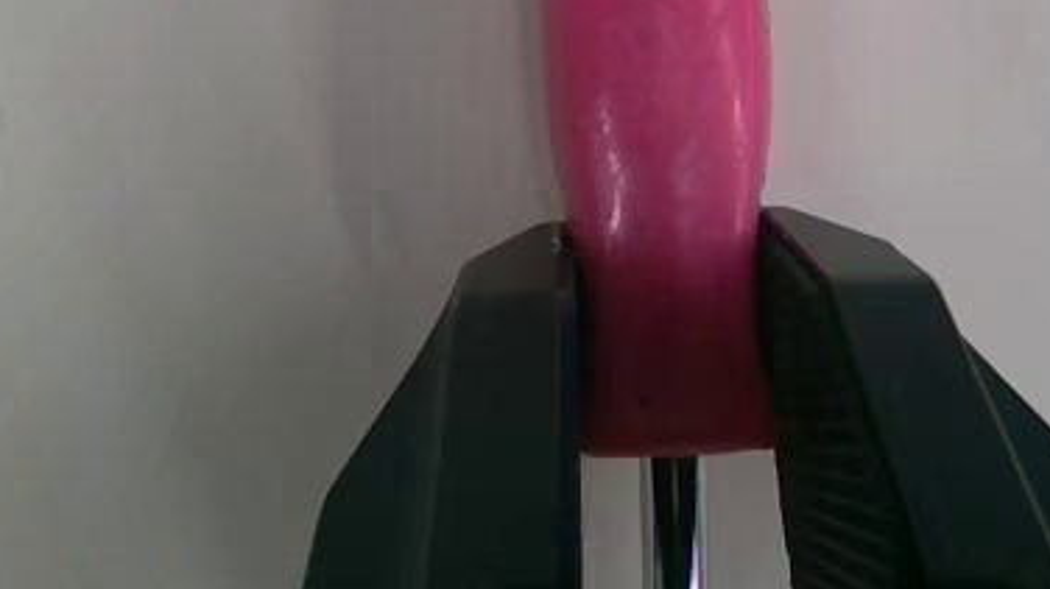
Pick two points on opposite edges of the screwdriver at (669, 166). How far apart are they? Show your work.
True span ≈ 1.7 cm
Edges: (559, 173), (765, 161)
Span in the image = sqrt((765 - 559)^2 + (173 - 161)^2) = 206 px
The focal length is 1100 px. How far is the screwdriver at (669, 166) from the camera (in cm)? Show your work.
Depth = focal length * true span / span in the image = 1100 * 1.7 / 206 = 9.1 cm
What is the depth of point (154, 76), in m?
0.12
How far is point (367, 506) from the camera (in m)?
0.06
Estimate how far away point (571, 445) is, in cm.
6.5
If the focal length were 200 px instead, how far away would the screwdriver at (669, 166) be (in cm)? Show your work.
Depth = focal length * true span / span in the image = 200 * 1.7 / 206 = 1.7 cm
